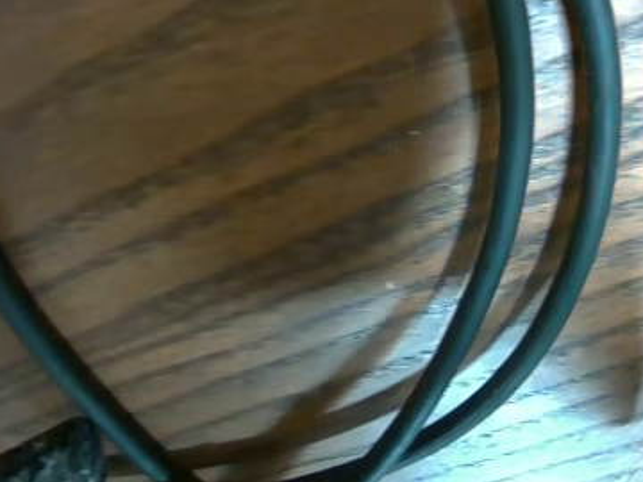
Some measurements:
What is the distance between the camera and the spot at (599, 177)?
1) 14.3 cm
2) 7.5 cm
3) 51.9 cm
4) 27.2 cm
2)
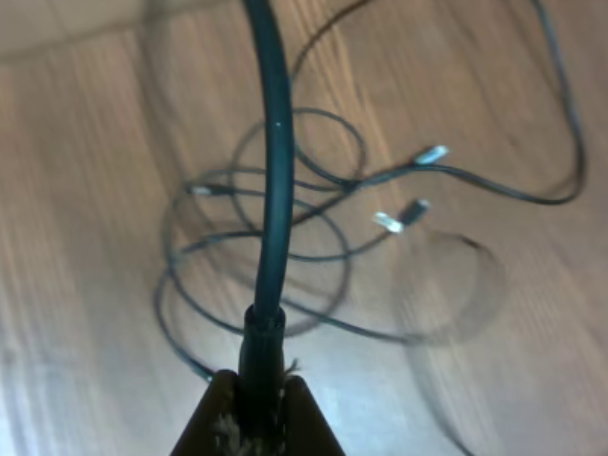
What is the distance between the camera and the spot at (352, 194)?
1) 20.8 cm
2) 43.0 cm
2)
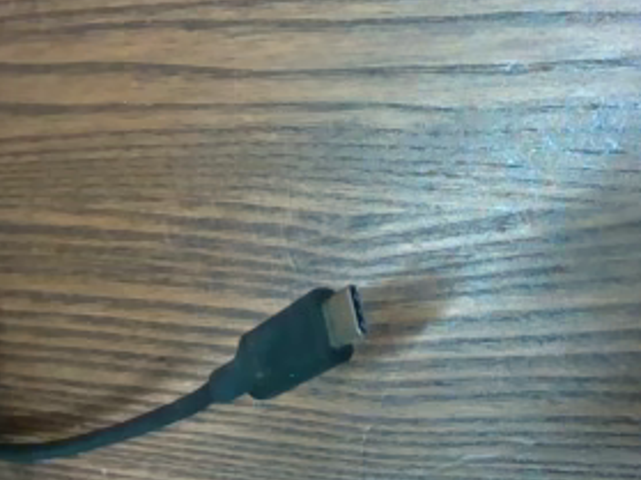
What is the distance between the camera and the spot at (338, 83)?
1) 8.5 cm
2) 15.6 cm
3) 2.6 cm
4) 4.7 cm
2)
